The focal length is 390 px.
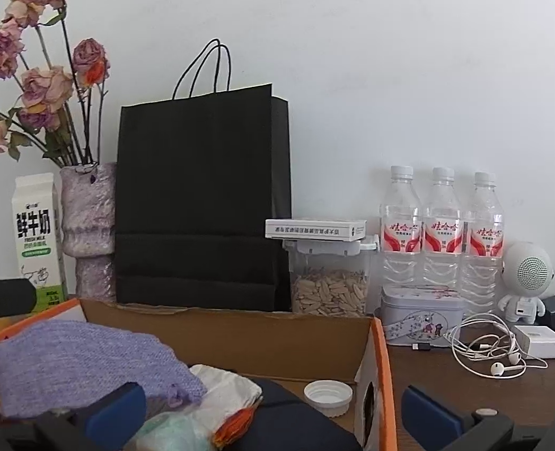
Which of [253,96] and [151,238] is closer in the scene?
[253,96]

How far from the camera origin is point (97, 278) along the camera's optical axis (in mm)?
594

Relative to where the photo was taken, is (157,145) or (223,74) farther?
(223,74)

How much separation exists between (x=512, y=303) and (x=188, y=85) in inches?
24.39

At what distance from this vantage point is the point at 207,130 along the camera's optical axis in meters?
0.528

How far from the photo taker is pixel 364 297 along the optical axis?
48.2 centimetres

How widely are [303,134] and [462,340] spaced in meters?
0.377

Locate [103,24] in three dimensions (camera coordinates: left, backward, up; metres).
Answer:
(0.345, -0.673, 0.426)

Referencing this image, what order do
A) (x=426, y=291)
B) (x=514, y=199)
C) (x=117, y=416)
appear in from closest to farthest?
(x=117, y=416), (x=426, y=291), (x=514, y=199)

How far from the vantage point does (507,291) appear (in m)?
0.513

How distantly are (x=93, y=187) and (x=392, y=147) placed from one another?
1.503 ft

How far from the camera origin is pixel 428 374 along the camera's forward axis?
0.373 metres

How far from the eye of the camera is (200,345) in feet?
1.235

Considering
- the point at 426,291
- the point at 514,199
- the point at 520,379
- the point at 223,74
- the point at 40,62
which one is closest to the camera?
the point at 520,379

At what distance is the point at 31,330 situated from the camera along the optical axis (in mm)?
234

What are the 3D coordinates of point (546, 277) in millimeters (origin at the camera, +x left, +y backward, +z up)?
(-385, -466, -57)

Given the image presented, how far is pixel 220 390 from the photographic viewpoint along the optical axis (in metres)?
0.254

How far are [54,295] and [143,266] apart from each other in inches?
6.76

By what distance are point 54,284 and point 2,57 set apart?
0.409 m

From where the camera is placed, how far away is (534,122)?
51.4 cm

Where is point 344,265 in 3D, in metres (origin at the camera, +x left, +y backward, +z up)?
(-0.082, -0.482, -0.048)

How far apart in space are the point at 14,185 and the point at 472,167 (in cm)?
91.3

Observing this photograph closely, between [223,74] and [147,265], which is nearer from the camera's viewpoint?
[147,265]
